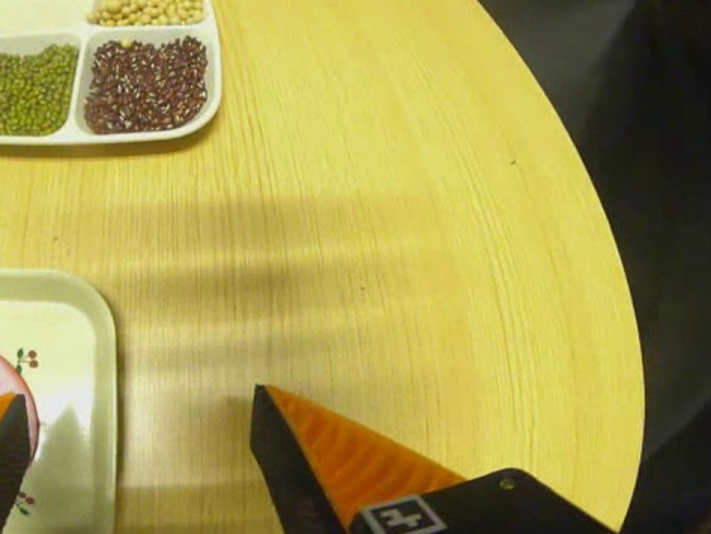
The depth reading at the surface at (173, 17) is 241 millimetres.
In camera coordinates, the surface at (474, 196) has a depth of 273 millimetres.
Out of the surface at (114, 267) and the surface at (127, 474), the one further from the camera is the surface at (114, 267).
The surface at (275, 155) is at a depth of 242 millimetres.
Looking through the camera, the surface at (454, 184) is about 272 millimetres away.
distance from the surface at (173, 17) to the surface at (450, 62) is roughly 196 millimetres
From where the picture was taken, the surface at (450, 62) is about 317 millimetres away.
